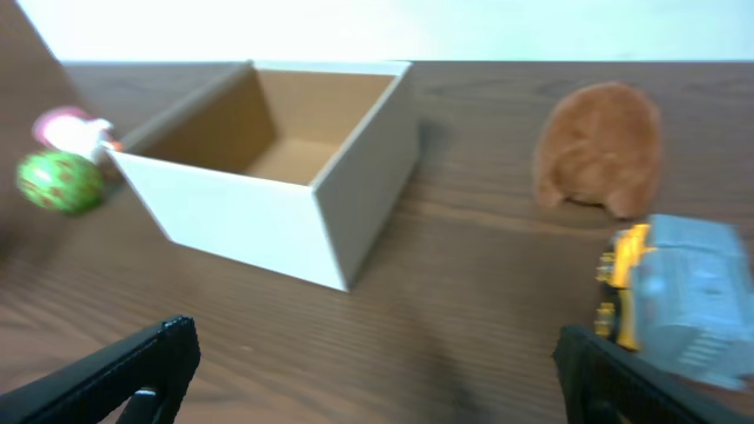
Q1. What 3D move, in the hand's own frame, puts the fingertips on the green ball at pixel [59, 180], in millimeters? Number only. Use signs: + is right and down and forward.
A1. -323, 62, 290

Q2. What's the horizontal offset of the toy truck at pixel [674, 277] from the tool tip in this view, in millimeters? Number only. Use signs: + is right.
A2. 151

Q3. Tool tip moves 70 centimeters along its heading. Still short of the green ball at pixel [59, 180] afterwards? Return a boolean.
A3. False

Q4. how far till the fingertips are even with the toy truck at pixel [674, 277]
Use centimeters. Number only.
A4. 8.8

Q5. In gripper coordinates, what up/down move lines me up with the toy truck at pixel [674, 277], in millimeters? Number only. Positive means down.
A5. 38

